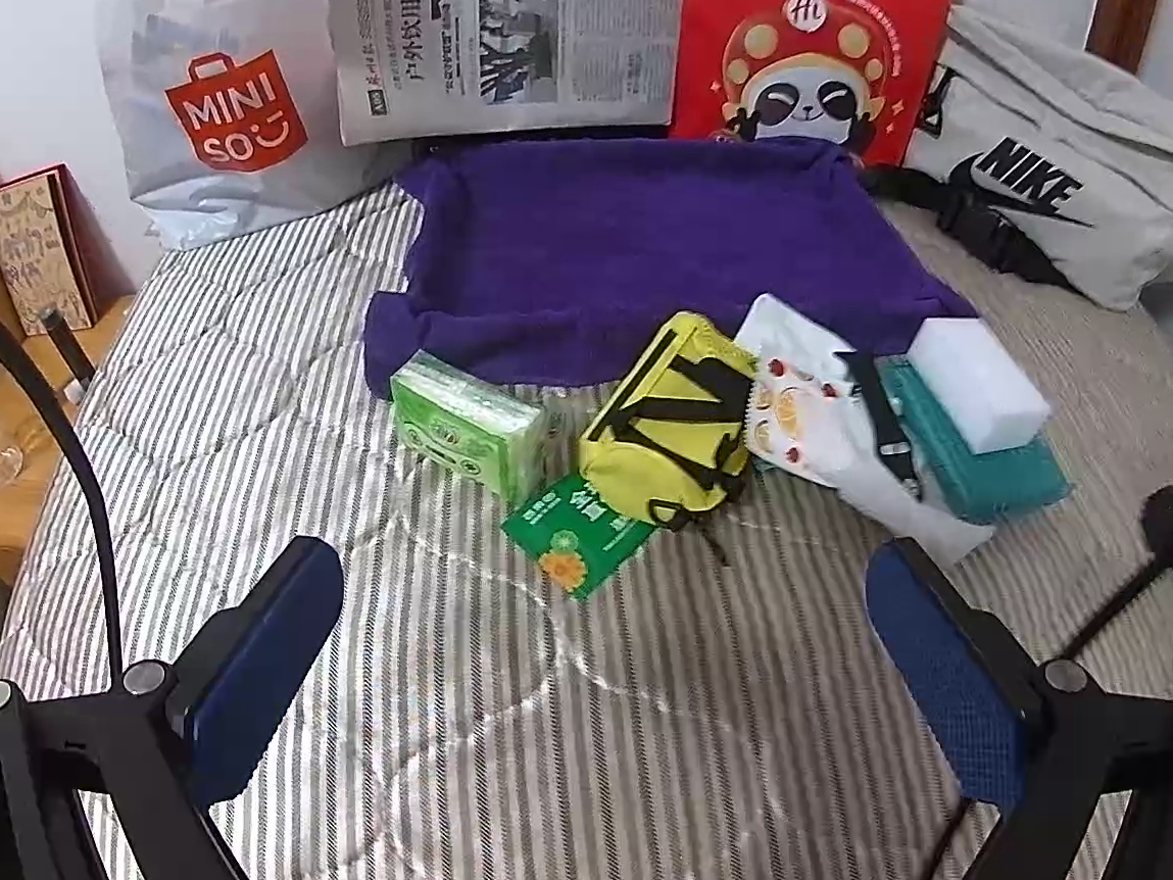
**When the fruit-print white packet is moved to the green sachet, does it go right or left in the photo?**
Left.

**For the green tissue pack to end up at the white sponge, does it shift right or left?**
Right.

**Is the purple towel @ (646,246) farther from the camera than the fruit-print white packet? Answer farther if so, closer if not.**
Farther.

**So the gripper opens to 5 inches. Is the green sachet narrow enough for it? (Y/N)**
Y.

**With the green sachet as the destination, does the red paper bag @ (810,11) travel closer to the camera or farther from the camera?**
Closer.

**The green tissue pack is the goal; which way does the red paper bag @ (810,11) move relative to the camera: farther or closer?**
Closer.

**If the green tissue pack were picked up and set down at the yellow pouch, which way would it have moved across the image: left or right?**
Right.

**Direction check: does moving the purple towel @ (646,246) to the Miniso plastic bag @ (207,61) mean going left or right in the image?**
Left.

